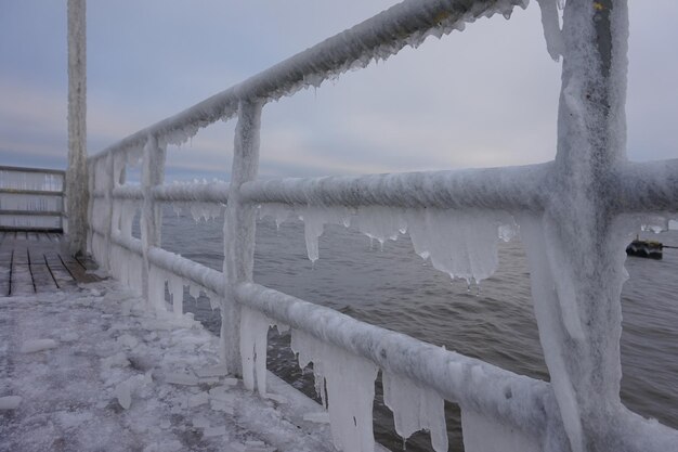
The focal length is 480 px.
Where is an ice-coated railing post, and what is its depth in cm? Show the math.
Location: (238, 229)
Edges: (230, 370), (249, 101)
Span in pixels = √((249 − 230)² + (370 − 101)²) = 270 px
Physical span ≈ 102.0 cm
Depth = focal length × physical span ÷ span in pixels = 480 × 102.0 ÷ 270 = 181.3 cm
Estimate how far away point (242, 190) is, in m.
1.78
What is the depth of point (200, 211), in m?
2.21
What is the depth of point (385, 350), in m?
1.14
